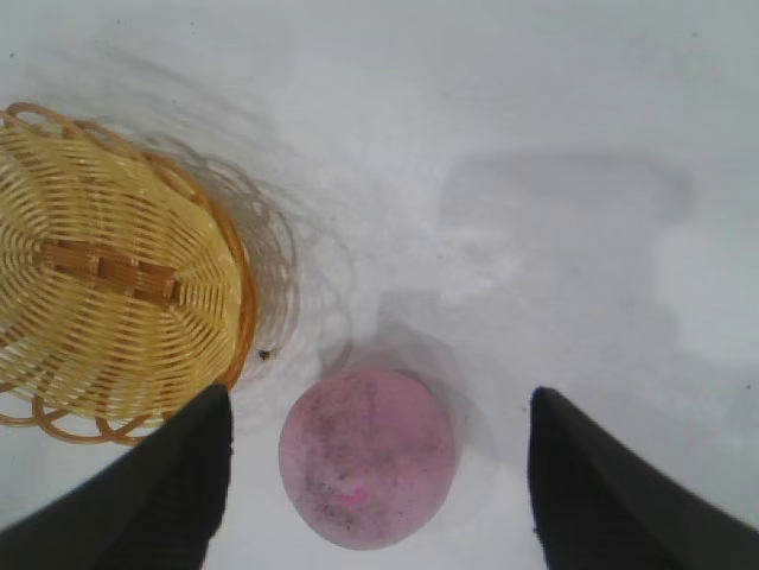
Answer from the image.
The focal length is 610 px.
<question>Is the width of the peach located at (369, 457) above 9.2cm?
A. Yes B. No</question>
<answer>B. No</answer>
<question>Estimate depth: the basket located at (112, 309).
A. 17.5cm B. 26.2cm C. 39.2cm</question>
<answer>B. 26.2cm</answer>
